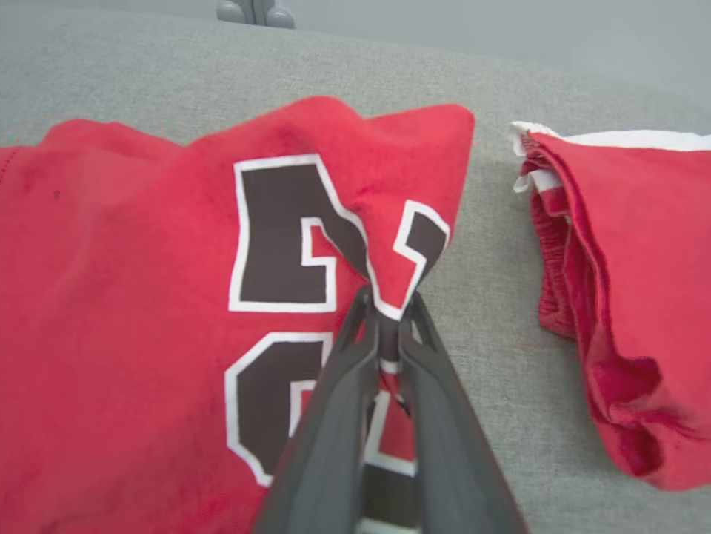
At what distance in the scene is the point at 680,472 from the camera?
0.375ft

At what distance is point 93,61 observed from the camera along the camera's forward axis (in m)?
0.240

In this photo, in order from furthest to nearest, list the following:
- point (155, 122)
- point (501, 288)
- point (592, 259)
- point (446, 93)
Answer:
point (446, 93)
point (155, 122)
point (501, 288)
point (592, 259)

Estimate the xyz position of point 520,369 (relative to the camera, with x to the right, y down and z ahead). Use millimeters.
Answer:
(72, 45, 157)

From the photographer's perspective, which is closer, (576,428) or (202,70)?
(576,428)

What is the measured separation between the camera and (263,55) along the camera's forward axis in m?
0.257

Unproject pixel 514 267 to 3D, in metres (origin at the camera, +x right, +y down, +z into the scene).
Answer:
(0.080, 0.000, 0.180)

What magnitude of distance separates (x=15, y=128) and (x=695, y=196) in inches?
14.16

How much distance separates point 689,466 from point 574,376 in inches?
1.93

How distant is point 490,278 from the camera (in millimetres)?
176

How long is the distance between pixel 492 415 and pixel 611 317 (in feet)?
0.200

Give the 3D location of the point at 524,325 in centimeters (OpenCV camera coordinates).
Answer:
(7.9, 2.7, 16.6)

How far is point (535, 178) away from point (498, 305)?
61 millimetres

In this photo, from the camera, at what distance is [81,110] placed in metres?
0.214

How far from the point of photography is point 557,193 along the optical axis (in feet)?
0.503

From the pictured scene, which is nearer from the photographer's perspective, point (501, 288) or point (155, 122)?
point (501, 288)

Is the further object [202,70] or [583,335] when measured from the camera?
[202,70]

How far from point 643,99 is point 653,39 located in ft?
1.132

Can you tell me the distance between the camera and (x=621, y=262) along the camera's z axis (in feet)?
0.421

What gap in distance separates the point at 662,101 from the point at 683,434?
0.292 meters

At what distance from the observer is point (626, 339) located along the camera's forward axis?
117mm

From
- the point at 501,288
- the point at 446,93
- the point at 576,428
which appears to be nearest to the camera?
the point at 576,428

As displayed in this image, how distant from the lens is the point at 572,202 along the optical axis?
0.133m
